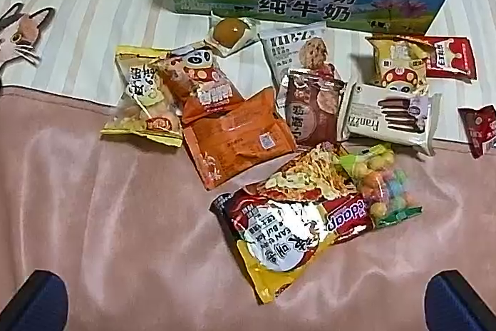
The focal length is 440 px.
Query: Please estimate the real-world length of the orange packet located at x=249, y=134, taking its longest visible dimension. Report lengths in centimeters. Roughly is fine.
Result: Approximately 6 cm
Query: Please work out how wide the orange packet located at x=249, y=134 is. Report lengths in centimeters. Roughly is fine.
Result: Approximately 4 cm
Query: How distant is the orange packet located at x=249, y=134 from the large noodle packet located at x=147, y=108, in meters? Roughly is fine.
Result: Approximately 0.07 m
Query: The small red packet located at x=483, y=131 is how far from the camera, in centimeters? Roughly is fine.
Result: Approximately 31 cm
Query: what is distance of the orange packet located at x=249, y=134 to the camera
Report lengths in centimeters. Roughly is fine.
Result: Approximately 27 cm
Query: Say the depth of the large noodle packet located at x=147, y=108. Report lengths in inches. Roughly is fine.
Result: Approximately 11 in
